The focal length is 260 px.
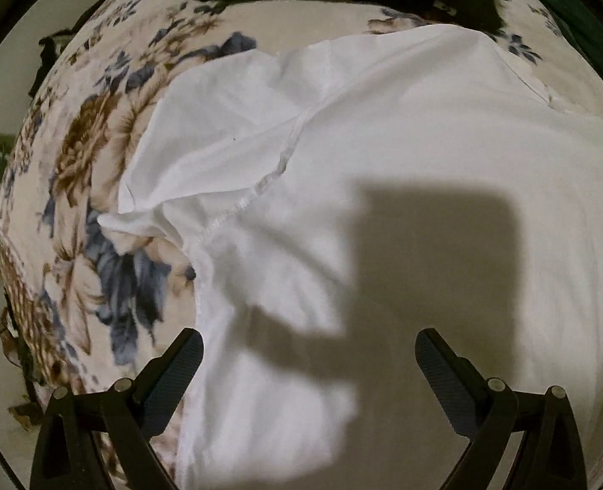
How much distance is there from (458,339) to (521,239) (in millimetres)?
74

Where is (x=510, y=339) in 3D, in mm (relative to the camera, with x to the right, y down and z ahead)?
(127, 56, 110)

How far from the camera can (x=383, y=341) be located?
0.133 meters

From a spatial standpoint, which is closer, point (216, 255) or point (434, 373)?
point (434, 373)

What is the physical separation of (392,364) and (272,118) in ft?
0.545

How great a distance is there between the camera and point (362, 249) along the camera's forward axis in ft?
0.445

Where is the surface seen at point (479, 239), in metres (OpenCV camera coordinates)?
(0.103, -0.004, 0.123)

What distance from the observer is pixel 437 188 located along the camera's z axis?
5.05 inches

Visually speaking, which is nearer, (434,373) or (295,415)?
(434,373)

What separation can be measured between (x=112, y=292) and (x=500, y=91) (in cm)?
33.9

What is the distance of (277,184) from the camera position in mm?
143

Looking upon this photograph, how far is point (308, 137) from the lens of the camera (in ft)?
0.465

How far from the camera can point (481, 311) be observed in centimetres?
11.8

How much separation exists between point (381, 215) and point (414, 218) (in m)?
0.019

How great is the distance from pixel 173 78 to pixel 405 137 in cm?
19.6

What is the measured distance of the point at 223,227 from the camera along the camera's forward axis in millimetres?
151

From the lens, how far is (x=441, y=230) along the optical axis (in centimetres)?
12.8

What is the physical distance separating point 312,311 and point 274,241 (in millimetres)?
44

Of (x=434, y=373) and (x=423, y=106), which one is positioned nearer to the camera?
(x=434, y=373)

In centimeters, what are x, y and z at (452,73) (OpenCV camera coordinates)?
(10.4, -12.2, 12.7)

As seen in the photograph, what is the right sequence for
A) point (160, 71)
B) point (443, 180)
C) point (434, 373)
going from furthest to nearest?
1. point (160, 71)
2. point (443, 180)
3. point (434, 373)

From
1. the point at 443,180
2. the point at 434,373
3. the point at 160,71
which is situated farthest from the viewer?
the point at 160,71

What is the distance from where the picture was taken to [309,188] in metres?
0.140
